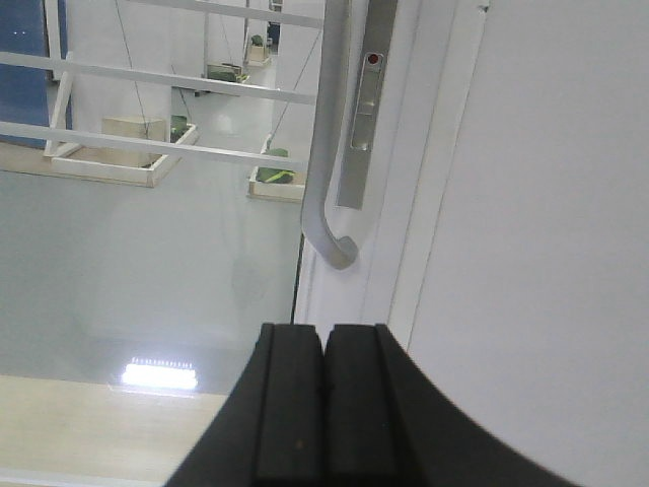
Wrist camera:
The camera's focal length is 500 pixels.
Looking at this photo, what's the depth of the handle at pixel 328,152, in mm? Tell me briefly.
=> The handle at pixel 328,152 has a depth from the camera of 419 mm.
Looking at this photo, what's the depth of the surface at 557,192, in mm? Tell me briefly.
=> The surface at 557,192 has a depth from the camera of 504 mm.
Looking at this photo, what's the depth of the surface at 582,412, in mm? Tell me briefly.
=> The surface at 582,412 has a depth from the camera of 607 mm.
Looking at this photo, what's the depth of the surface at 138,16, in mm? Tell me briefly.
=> The surface at 138,16 has a depth from the camera of 435 mm.
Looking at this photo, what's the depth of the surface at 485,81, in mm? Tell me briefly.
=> The surface at 485,81 has a depth from the camera of 461 mm.
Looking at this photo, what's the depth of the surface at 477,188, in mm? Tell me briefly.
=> The surface at 477,188 has a depth from the camera of 492 mm.
